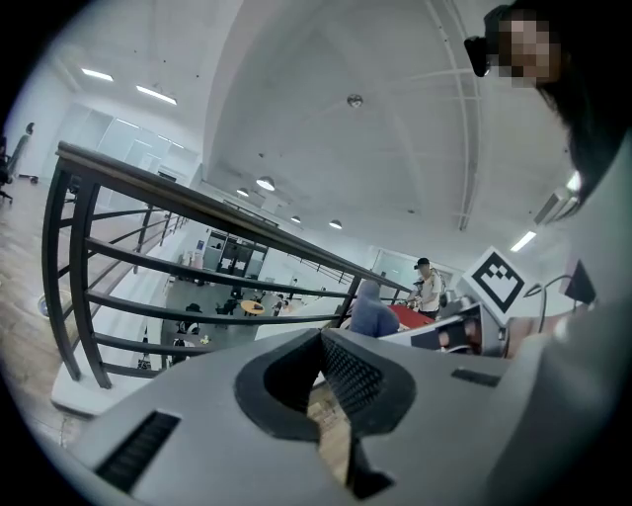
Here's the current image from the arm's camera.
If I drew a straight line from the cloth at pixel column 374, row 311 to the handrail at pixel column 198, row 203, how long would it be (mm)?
roughly 550 mm
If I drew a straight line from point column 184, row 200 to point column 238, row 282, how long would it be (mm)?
roughly 368 mm
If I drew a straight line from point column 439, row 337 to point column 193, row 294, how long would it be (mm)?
roughly 8010 mm
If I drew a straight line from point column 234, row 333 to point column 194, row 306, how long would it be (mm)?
roughly 1863 mm
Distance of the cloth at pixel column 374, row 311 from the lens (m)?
roughly 0.162 m
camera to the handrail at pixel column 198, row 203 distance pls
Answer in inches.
roughly 15.2 in
